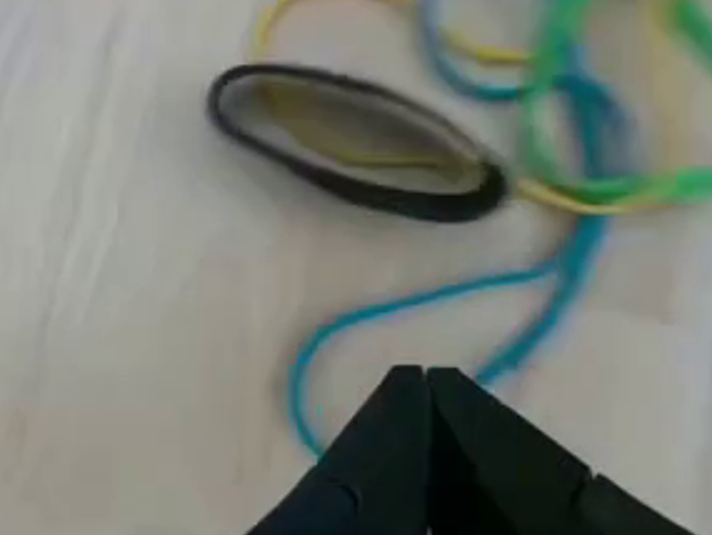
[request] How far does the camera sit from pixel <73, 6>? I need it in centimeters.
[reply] The camera is 16.1 cm from pixel <73, 6>.
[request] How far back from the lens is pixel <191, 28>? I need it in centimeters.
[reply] That's 16.5 cm.
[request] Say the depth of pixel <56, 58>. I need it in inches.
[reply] About 6.3 in from the camera.
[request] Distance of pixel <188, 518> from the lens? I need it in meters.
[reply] About 0.162 m from the camera.
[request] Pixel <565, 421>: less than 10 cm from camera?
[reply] no
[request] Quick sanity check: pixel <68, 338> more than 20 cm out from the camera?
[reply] no
